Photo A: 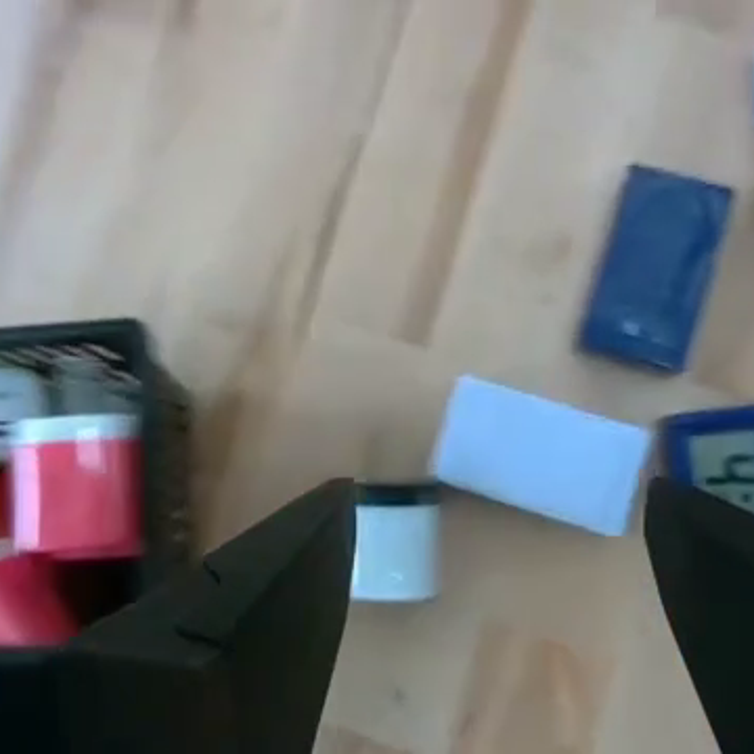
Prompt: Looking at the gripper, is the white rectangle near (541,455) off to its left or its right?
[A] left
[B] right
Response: B

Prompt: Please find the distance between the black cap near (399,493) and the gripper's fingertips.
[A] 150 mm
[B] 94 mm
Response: B

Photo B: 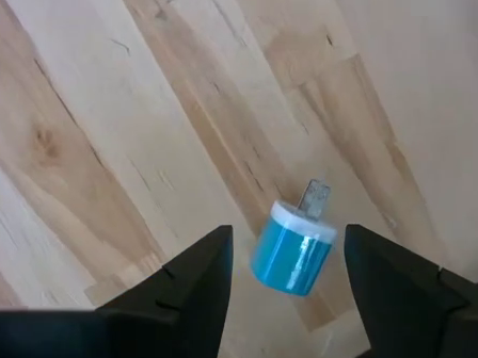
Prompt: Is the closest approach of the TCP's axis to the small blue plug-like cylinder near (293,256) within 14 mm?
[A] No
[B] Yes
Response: A

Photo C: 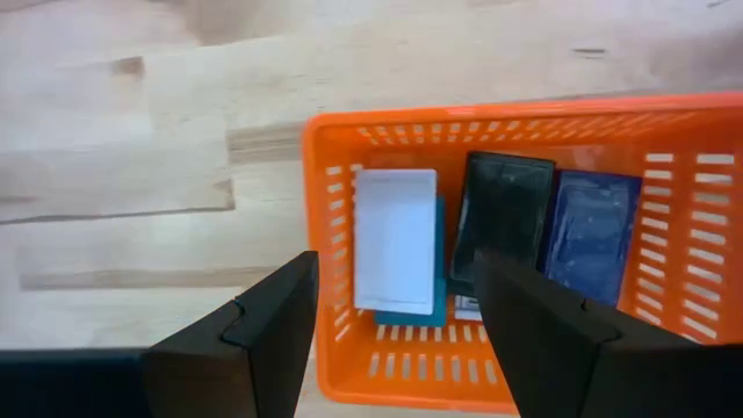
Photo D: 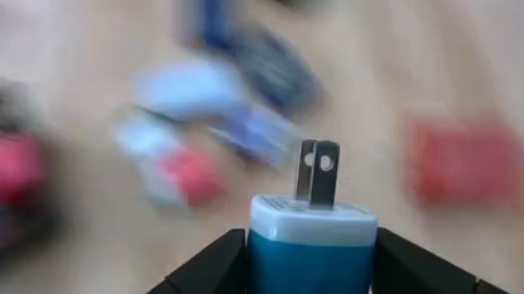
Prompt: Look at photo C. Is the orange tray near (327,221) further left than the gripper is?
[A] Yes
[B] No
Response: A

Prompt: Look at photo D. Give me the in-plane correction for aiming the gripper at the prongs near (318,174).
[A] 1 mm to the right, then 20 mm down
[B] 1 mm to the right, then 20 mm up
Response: B

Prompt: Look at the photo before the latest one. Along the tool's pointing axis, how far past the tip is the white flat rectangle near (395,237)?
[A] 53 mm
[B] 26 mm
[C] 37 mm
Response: A

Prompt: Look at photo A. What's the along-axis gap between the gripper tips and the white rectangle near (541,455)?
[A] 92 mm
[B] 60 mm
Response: A

